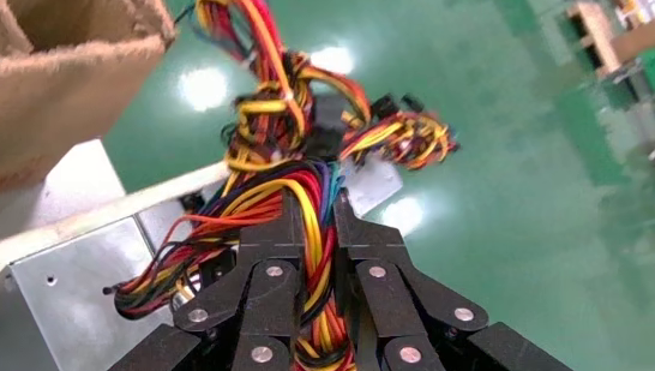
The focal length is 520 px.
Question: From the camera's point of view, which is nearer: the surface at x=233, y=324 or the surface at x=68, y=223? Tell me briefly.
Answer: The surface at x=233, y=324 is nearer the lens.

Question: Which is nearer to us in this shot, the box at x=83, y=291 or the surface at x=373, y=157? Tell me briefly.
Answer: The box at x=83, y=291.

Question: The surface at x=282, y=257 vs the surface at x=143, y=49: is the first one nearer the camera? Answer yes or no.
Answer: Yes

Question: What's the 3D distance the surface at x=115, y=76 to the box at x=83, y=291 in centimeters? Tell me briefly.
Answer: Best guess: 15.7 cm.

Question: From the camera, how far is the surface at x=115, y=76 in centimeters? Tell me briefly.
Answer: Maybe 35.6 cm.

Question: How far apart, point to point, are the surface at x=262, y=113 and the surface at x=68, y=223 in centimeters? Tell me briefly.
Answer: I get 15.0 cm.

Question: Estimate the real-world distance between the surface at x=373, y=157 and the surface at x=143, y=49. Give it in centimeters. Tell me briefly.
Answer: Around 20.6 cm.

